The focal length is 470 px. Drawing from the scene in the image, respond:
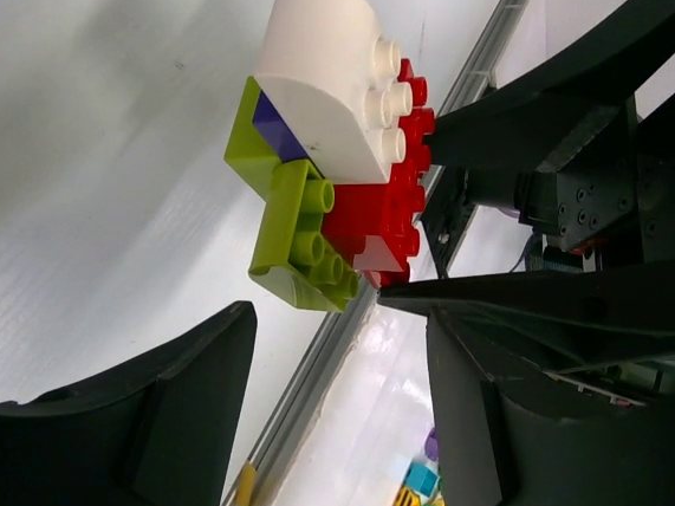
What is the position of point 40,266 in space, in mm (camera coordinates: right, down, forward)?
(-108, 5, 172)

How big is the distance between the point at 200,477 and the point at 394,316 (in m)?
0.34

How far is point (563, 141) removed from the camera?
185 millimetres

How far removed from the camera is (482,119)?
0.18 meters

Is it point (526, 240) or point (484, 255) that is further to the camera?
point (526, 240)

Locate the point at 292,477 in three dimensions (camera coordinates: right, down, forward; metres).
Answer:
(-0.033, 0.166, 0.339)

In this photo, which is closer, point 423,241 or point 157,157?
point 157,157

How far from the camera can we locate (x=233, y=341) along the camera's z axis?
0.12 metres

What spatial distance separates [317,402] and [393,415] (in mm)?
165

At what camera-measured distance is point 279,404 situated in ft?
1.04

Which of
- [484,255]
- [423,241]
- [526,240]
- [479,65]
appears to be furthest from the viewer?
[526,240]

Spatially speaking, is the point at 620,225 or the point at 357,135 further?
the point at 620,225

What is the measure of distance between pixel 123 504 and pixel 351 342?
30.2cm

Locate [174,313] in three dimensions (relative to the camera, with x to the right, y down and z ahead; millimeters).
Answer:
(-79, 30, 227)

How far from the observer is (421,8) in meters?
0.36

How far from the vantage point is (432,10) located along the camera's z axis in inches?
14.60

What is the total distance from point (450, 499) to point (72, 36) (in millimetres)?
186

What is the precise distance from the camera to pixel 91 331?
19.4cm

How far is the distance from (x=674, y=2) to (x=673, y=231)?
0.07 m

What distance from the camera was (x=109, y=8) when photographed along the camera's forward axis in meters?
0.17

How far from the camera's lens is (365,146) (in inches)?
4.75

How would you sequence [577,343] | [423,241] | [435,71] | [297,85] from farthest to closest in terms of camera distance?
[423,241]
[435,71]
[577,343]
[297,85]

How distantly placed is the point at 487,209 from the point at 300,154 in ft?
1.67
